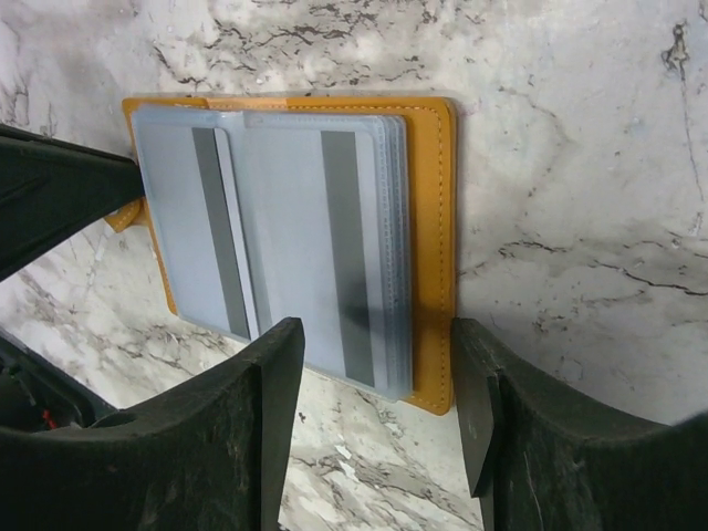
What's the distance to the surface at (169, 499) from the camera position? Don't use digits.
six centimetres
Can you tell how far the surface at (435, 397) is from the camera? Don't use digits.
sixteen centimetres
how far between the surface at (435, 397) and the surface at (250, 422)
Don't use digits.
eight centimetres
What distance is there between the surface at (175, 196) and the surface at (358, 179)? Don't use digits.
ten centimetres
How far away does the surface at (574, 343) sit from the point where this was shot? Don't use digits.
thirteen centimetres
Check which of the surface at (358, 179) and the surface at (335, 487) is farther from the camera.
the surface at (335, 487)
